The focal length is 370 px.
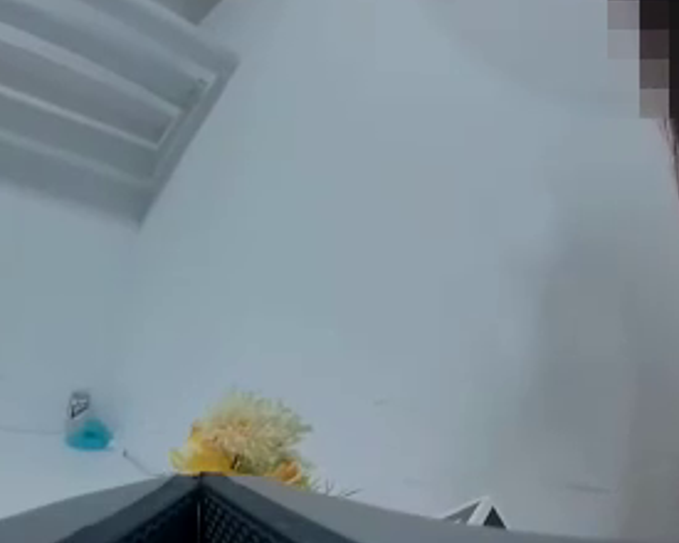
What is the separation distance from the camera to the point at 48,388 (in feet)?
2.83

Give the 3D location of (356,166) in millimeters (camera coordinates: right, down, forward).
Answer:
(37, -192, 705)

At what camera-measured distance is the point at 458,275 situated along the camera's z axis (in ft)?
1.84

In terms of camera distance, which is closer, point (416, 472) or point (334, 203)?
point (416, 472)

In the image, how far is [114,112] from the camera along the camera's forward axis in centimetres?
108.8

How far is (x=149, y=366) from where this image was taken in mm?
934

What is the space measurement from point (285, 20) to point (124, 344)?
43.28 inches

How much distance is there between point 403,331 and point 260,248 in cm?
36.8

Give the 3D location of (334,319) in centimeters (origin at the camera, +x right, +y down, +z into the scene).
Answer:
(-0.7, 8.2, 65.8)

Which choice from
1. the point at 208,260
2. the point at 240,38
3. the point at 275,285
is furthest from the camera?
the point at 240,38

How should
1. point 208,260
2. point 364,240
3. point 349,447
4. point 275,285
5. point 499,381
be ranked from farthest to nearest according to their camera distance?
point 208,260, point 275,285, point 364,240, point 349,447, point 499,381

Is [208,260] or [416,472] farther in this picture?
[208,260]

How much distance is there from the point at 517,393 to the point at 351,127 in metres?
0.53

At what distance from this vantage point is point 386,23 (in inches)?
28.78

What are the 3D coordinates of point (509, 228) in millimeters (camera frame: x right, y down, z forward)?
(234, -58, 536)

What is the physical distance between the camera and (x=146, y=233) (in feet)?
3.69

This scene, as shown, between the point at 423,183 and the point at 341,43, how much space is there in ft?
1.37

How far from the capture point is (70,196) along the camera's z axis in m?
0.97

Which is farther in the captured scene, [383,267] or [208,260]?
[208,260]

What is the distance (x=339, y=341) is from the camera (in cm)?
64.1

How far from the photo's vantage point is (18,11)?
0.62 metres

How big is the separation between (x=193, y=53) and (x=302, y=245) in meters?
0.68

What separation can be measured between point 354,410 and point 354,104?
1.855ft
